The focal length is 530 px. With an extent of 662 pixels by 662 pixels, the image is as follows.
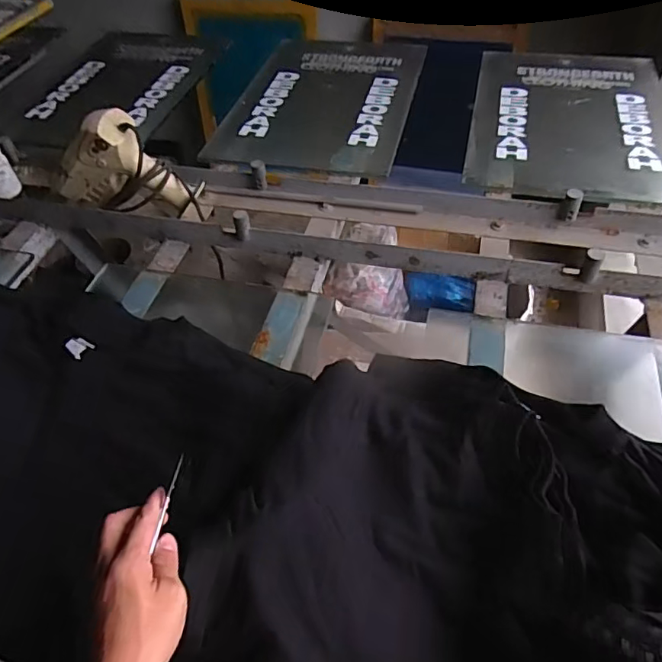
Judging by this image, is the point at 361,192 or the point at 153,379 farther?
the point at 361,192

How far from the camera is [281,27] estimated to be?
2.425m

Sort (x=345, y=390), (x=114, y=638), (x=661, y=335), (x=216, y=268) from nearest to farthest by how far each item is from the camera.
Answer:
(x=114, y=638), (x=345, y=390), (x=661, y=335), (x=216, y=268)

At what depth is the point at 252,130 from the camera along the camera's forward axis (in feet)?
4.046

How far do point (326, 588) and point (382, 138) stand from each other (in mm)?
972

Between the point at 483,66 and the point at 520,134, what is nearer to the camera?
the point at 520,134

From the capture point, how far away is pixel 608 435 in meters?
0.555

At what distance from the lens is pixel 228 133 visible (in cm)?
122.8

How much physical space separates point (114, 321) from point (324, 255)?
36.2 cm

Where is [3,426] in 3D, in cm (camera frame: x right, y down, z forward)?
(-41.1, 12.0, 66.9)

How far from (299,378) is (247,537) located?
21.2cm

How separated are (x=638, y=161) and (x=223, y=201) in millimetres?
829

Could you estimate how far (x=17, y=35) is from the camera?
5.802 feet

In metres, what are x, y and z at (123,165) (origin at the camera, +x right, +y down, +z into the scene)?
(-0.375, -0.298, 0.961)

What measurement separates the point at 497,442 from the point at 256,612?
29.1 cm

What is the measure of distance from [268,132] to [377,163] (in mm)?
284

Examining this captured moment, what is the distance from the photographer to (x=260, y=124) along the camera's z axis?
1.249m

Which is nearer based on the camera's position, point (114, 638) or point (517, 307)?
point (114, 638)

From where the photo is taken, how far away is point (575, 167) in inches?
41.66

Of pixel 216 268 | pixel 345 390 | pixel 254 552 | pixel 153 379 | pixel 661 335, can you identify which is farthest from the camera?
pixel 216 268

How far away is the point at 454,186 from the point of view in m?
1.034

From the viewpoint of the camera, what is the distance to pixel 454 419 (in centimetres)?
59.6

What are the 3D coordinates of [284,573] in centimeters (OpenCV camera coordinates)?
(-4.0, 21.0, 46.1)
